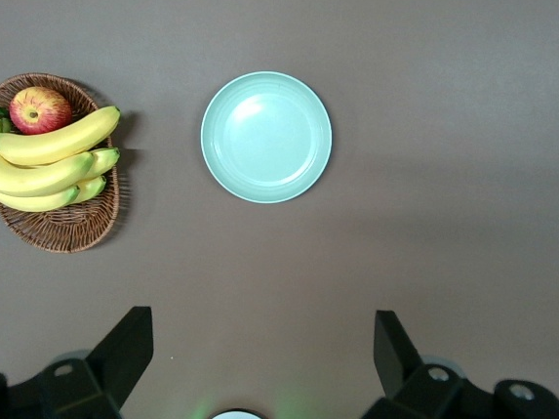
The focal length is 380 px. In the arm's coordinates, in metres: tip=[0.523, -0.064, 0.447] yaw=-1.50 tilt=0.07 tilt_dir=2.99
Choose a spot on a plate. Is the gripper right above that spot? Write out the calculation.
Plate: pixel (266, 133)
Where the gripper would land: (286, 183)
Error right in the picture ≈ -0.028 m
Error up in the picture ≈ 0.079 m
Picture right, in the arm's axes = (cos(yaw), sin(yaw)) = (cos(-1.50), sin(-1.50)) = (0.071, -0.997)
Picture up, in the arm's axes = (-sin(yaw), cos(yaw)) = (0.997, 0.071)
Move = error right × picture right + error up × picture up = -0.028 × (0.071, -0.997) + 0.079 × (0.997, 0.071) = (0.077, 0.034) m
Target = tip + move = (0.523, -0.064) + (0.077, 0.034) = (0.600, -0.030) m
Distance to move = √(0.077² + 0.034²) = 0.084 m
Lined up (within 0.02 m)? 0.084 ≥ 0.02, so no
